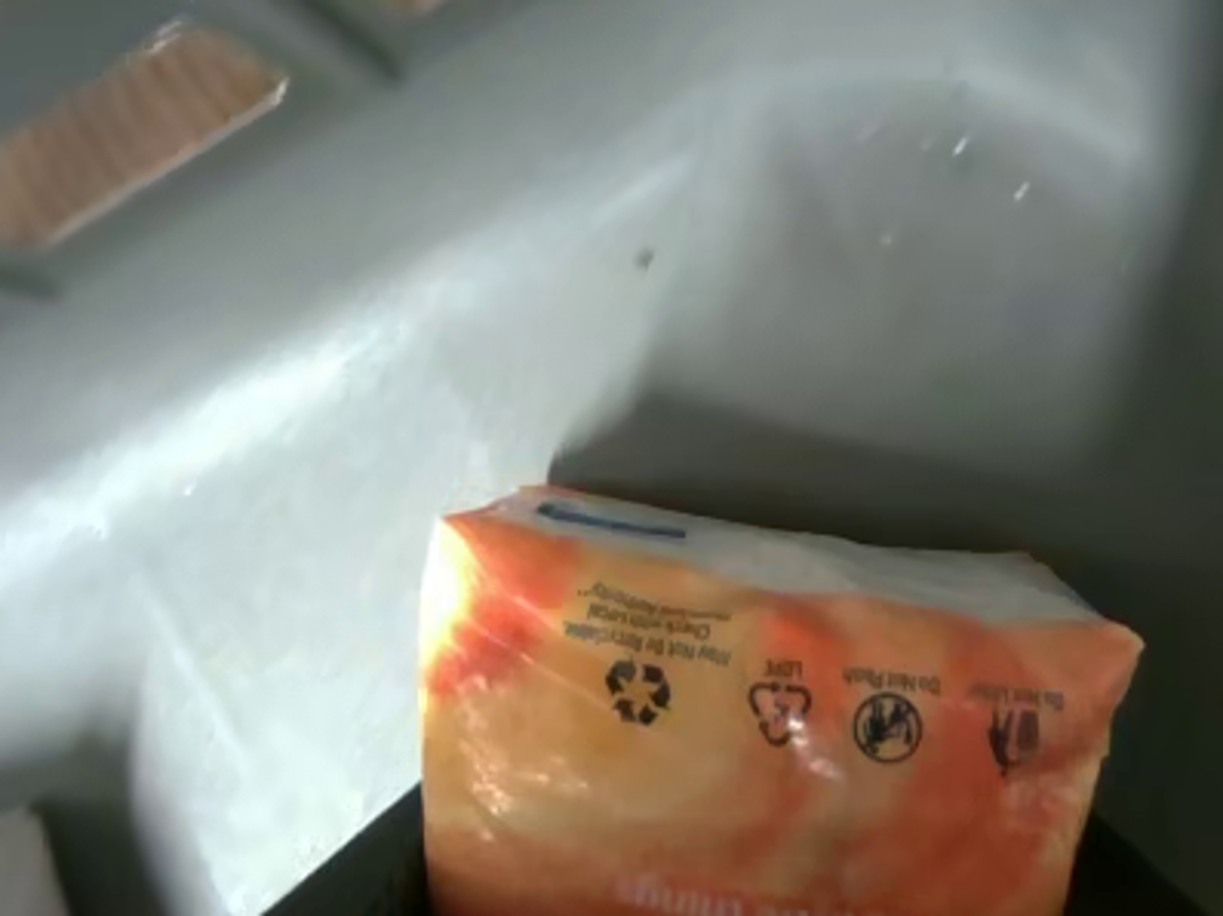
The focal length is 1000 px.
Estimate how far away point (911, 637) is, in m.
0.062
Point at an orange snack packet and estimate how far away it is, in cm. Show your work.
Position in the image: (766, 720)
Edges: (424, 746), (1100, 753)
Apparent size = sqrt((1100 - 424)^2 + (753 - 746)^2) = 676 px
Actual size: about 4.3 cm
Distance = focal length * actual size / apparent size = 1000 * 4.3 / 676 = 6.4 cm
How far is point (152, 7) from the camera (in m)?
0.065
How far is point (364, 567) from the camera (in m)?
0.097
